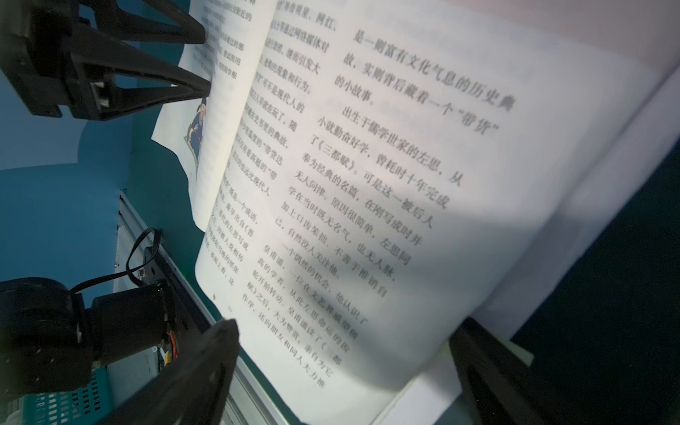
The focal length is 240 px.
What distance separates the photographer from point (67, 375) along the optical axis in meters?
0.202

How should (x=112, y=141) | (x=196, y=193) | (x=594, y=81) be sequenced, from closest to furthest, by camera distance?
(x=594, y=81) < (x=196, y=193) < (x=112, y=141)

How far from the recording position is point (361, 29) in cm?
9.5

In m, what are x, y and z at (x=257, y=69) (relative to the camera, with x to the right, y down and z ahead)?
(-0.050, -0.076, 0.145)

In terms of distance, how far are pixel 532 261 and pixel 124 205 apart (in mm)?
592

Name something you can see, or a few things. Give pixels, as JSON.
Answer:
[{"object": "pale green slip", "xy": [521, 349]}]

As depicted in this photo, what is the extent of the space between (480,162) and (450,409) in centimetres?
9.4

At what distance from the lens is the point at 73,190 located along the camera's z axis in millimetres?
416

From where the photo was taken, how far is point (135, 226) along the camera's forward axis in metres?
0.397

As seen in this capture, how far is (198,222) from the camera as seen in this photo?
0.771 ft

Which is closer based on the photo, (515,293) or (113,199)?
(515,293)

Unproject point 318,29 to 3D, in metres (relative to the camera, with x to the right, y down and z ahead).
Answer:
(-0.009, -0.073, 0.107)

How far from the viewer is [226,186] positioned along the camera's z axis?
0.166 meters

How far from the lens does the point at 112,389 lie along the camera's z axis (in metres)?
0.483

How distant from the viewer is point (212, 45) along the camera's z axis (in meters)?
0.190

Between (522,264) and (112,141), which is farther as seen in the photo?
(112,141)

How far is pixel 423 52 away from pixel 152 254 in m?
0.369

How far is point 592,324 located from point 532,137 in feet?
0.190
